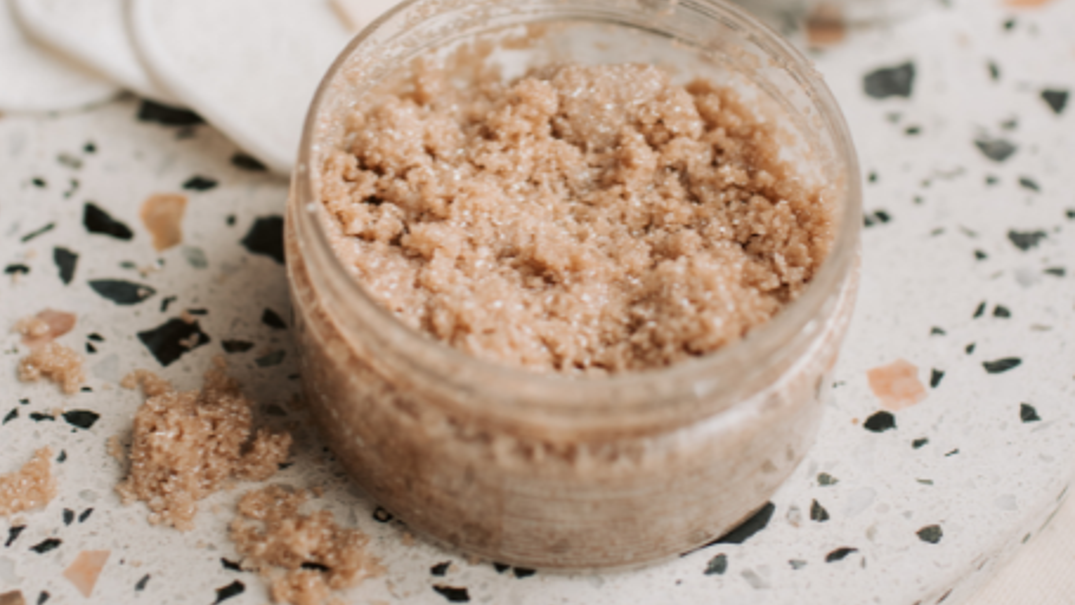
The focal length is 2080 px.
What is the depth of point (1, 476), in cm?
32.5
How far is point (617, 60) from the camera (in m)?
0.357
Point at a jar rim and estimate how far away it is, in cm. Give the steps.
Location: (627, 381)
Edge pixels: (315, 239), (858, 225)
Apparent size = sqrt((858 - 315)^2 + (239 - 225)^2) = 543 px
Physical size: about 7.5 cm
Depth = focal length * physical size / apparent size = 2080 * 7.5 / 543 = 28.7 cm
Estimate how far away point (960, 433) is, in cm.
33.7
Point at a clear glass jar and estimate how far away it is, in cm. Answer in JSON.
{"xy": [570, 426], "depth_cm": 28.9}
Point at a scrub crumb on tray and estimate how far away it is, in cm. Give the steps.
Location: (194, 445)
Edge pixels: (119, 490), (251, 412)
Apparent size = sqrt((251 - 119)^2 + (490 - 412)^2) = 153 px
Physical size: about 2.4 cm
Depth = focal length * physical size / apparent size = 2080 * 2.4 / 153 = 32.6 cm
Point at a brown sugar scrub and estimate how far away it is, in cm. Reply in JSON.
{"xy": [570, 265], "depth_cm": 31.4}
